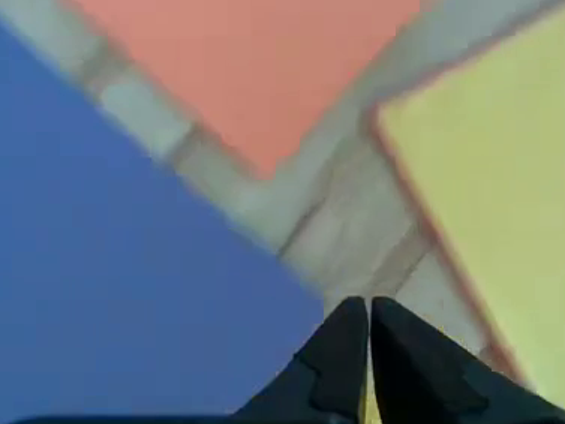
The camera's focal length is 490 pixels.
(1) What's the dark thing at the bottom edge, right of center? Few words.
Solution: The gripper's black fingers
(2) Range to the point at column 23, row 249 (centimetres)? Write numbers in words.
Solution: Twenty-five centimetres.
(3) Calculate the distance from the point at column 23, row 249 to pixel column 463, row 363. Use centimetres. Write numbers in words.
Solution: Twenty-three centimetres.
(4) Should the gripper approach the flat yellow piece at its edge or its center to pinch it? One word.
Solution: Edge
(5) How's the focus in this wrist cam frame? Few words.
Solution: Soft and blurry overall
